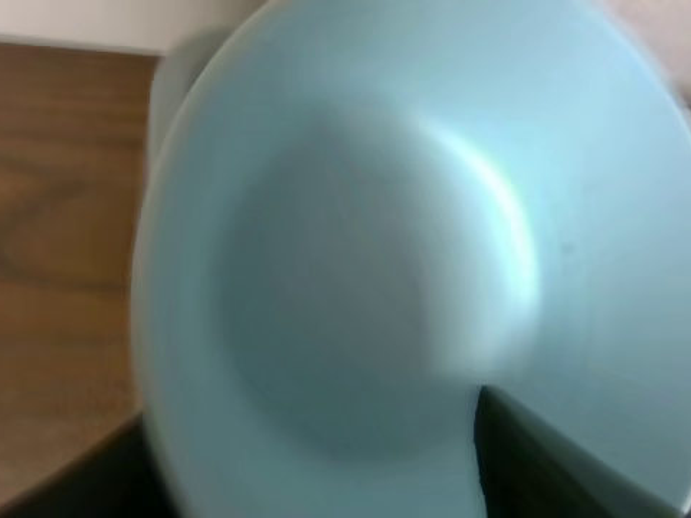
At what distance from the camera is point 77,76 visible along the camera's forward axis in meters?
0.203

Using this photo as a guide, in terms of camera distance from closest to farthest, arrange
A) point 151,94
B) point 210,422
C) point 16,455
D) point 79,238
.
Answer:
point 210,422 → point 16,455 → point 79,238 → point 151,94

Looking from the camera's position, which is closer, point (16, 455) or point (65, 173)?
point (16, 455)

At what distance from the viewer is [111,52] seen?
8.31 inches

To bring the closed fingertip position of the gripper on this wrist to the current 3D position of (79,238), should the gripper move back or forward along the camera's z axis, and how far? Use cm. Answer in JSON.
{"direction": "forward", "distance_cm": 9.6}

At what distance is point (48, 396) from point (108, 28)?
15.6cm

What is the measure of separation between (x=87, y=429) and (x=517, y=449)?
6.76 inches

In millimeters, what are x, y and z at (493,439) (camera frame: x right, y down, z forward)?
(24, 29, 76)

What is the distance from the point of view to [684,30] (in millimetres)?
267

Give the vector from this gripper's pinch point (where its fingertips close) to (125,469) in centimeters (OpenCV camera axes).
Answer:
(-2.4, -0.6, -3.4)

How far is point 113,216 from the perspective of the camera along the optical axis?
198mm

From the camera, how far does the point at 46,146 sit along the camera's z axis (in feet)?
0.631

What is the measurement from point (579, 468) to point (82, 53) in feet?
0.790

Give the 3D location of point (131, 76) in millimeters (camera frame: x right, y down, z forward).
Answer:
(-100, -85, 213)

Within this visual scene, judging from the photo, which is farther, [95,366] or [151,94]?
[151,94]

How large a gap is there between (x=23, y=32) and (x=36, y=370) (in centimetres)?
14.2

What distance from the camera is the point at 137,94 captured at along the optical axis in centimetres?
21.2

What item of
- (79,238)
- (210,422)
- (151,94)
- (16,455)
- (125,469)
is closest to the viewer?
(125,469)

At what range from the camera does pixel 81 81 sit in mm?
203

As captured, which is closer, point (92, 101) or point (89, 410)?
point (89, 410)

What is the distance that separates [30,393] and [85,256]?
5.7cm

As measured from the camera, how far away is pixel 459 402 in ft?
0.333

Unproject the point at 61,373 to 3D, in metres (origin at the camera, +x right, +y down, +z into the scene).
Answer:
(-0.112, 0.045, 0.178)

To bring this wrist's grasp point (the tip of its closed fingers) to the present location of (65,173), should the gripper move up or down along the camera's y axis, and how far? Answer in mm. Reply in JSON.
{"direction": "up", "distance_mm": 71}

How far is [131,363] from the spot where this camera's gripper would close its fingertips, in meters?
0.127

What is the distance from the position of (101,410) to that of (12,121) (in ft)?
0.416

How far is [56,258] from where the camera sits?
18.6 cm
